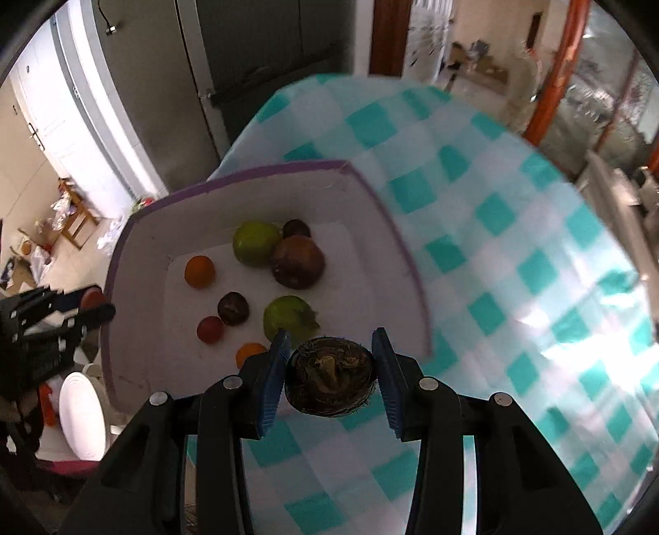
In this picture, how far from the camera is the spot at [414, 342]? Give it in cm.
20.0 cm

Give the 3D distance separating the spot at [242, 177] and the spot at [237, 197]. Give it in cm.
2.9 cm

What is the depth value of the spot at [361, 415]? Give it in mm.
254 mm

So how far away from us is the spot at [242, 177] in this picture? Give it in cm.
27.9 cm

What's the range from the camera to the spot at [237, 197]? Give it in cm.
29.8 cm

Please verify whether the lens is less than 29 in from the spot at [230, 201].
yes

